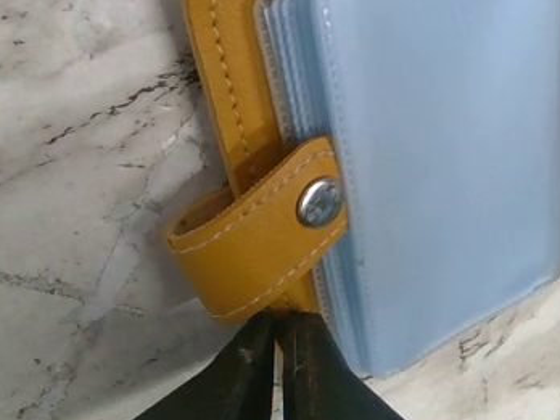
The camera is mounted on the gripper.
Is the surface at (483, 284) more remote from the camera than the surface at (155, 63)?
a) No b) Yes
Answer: b)
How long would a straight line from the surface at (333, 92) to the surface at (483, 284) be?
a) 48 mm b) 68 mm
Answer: b)
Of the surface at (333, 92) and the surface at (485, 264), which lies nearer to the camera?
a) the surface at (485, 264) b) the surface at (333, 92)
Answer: b)
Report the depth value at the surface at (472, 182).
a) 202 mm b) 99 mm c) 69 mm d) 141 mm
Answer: d)
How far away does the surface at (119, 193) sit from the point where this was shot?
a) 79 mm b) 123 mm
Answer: b)
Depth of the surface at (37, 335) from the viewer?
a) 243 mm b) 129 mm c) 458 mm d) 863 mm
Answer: b)
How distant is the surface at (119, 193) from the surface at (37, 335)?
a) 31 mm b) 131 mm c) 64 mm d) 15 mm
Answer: a)
